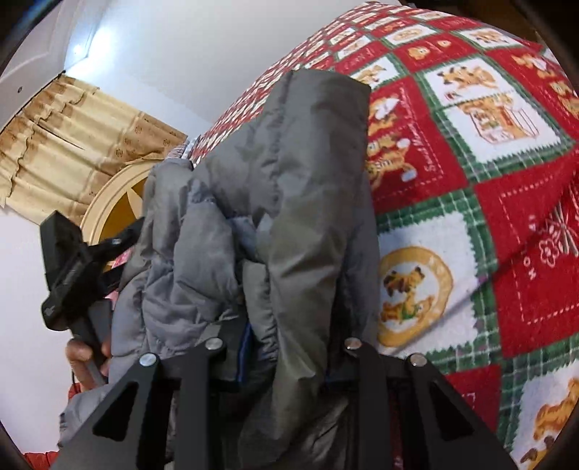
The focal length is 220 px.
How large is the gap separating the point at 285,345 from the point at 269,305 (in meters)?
0.020

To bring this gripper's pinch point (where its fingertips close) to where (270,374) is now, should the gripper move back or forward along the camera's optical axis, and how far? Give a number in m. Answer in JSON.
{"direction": "back", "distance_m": 0.035}

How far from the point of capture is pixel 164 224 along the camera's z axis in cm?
13.1

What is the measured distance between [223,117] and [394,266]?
1295 millimetres

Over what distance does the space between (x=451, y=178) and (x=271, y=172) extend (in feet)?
0.326

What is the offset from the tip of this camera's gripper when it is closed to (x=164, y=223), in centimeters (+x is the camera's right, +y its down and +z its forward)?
(-7.9, -5.1, 0.2)

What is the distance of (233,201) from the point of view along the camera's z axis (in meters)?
0.127

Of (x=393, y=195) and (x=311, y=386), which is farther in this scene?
(x=393, y=195)

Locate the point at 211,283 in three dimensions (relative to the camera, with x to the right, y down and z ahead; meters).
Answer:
(-0.036, 0.019, 0.107)

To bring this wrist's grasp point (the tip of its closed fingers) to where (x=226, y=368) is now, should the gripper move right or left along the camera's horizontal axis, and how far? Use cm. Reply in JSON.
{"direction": "left", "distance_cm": 2.2}

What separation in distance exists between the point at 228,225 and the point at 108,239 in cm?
11.7

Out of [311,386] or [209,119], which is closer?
[311,386]

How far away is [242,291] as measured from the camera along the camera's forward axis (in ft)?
0.353

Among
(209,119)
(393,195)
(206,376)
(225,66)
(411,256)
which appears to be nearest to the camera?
(206,376)

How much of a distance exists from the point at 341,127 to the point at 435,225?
0.222 ft

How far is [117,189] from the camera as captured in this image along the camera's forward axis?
4.393 feet

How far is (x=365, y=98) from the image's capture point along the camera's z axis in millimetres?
95

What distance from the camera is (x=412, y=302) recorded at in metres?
0.091

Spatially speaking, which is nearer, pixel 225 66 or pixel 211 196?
pixel 211 196

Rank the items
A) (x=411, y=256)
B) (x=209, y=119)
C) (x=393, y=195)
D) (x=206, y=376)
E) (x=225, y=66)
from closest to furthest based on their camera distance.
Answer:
(x=206, y=376) < (x=411, y=256) < (x=393, y=195) < (x=225, y=66) < (x=209, y=119)

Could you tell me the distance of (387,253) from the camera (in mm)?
112

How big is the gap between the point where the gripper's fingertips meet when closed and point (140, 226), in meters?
0.140

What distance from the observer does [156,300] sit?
0.385 feet

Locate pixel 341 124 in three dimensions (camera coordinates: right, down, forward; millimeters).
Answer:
(27, -57, 90)

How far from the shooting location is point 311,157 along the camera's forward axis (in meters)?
0.086

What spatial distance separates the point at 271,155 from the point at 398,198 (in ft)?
0.259

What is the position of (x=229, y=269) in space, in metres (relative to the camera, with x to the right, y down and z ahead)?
(-0.027, 0.011, 0.107)
